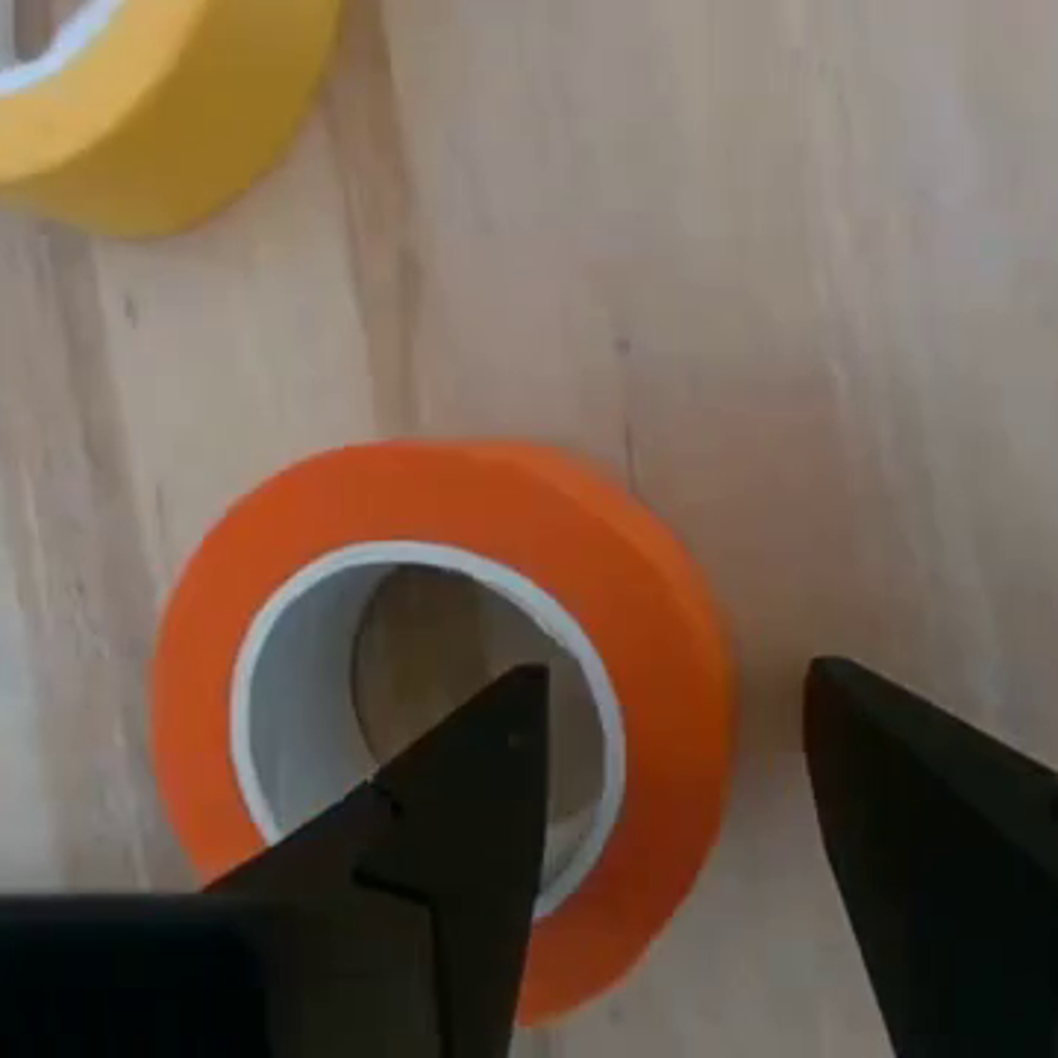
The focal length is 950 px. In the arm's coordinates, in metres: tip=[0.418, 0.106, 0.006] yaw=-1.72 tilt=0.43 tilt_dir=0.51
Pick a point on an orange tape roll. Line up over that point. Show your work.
Orange tape roll: at (498, 512)
Going straight down, the gripper lands at: (674, 694)
Offset right in the image ~ -0.014 m
Offset up in the image ~ 0.021 m
Image right, in the arm's axes = (cos(yaw), sin(yaw)) = (cos(-1.72), sin(-1.72)) = (-0.149, -0.989)
Image up, in the arm's axes = (-sin(yaw), cos(yaw)) = (0.989, -0.149)
Move = offset right * image right + offset up * image up = -0.014 * (-0.149, -0.989) + 0.021 * (0.989, -0.149) = (0.023, 0.011) m
Goal = tip + move = (0.418, 0.106) + (0.023, 0.011) = (0.441, 0.117) m
Distance to move = sqrt(0.023**2 + 0.011**2) = 0.025 m
Lined up already (within 0.02 m)? 0.025 >= 0.02, so no
